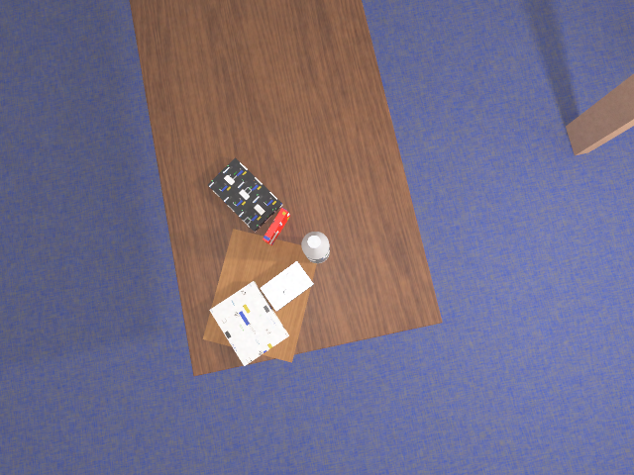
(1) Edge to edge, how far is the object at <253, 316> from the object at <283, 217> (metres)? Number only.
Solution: 0.11
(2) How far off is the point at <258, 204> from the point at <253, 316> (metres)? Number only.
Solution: 0.30
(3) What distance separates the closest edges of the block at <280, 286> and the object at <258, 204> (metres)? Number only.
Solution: 0.14
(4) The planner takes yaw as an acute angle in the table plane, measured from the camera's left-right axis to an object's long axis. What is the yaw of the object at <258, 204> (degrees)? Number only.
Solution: 45
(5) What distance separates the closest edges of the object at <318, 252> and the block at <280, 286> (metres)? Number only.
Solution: 0.03
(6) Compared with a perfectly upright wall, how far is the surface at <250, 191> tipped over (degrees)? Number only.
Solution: 90
